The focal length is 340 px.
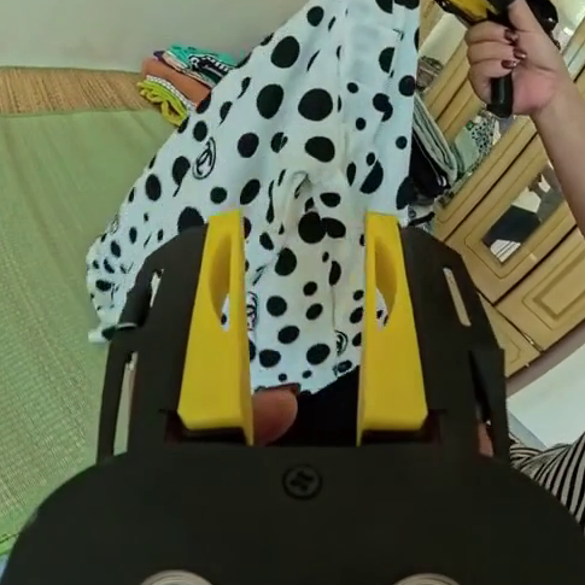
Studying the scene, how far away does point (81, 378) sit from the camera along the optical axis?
0.37 metres

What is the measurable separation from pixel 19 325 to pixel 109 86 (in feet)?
2.64

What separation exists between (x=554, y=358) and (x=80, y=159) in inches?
74.50

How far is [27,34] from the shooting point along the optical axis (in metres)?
0.56

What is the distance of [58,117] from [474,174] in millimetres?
1472

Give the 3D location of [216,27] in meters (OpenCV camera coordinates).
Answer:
(-0.295, -0.962, 0.982)

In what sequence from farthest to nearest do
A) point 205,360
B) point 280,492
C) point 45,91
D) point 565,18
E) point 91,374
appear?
point 565,18
point 45,91
point 91,374
point 205,360
point 280,492

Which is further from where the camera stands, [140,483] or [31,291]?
[31,291]

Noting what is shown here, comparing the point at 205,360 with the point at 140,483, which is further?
the point at 205,360

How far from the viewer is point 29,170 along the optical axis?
0.49 meters

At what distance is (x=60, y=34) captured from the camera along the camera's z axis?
0.63 meters

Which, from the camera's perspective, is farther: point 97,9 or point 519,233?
point 519,233

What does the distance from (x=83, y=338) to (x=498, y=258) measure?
1.50 m

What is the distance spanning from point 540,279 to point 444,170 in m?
0.77

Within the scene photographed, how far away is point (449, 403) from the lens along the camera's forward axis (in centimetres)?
6.8

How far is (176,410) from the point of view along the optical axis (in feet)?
0.23

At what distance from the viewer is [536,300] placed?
4.242ft

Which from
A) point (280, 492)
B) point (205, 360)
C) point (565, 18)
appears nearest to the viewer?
point (280, 492)

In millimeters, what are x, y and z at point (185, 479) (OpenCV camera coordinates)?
(-18, 33, 54)

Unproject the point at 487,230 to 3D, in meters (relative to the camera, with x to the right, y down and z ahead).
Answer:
(0.846, -0.238, 1.307)

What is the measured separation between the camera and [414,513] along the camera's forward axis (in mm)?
49

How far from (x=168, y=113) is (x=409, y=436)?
1001 mm

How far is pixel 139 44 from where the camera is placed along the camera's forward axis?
2.752 ft
